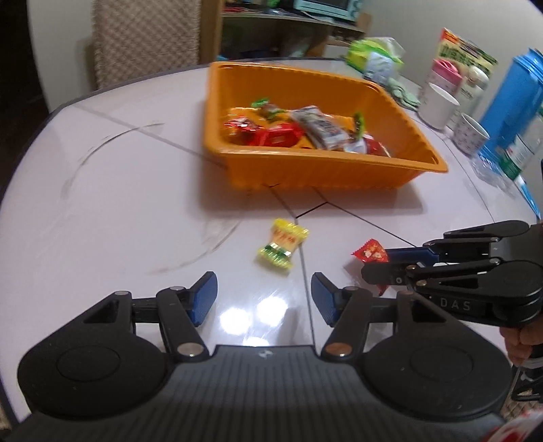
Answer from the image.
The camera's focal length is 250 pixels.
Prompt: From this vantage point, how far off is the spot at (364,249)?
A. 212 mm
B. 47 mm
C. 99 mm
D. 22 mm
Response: A

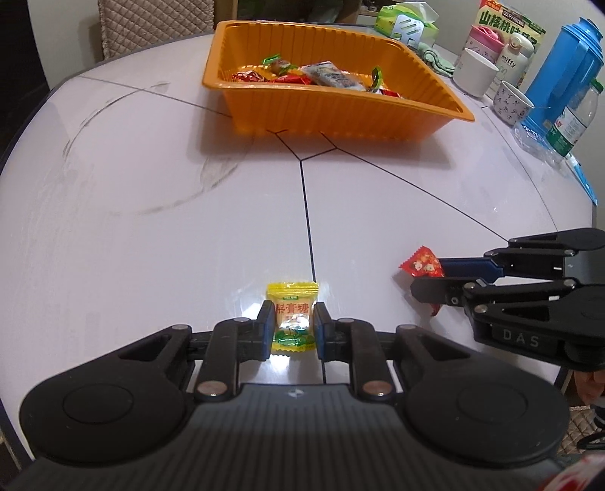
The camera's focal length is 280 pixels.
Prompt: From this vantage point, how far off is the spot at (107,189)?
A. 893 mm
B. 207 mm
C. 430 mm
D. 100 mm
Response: B

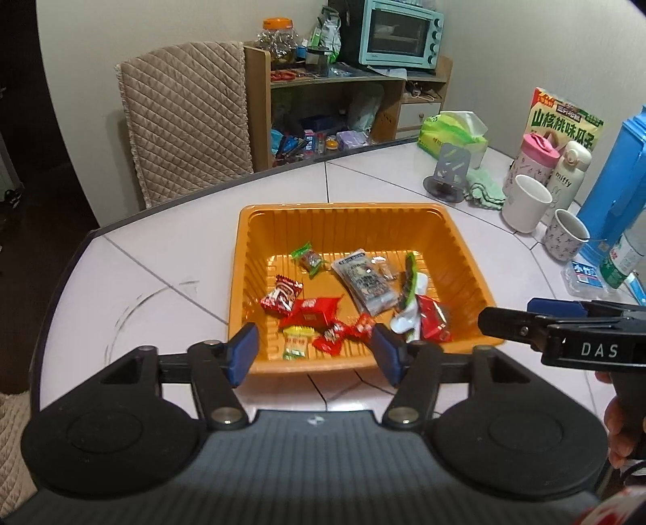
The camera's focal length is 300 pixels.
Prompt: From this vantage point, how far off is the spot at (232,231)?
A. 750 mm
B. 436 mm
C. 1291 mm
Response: B

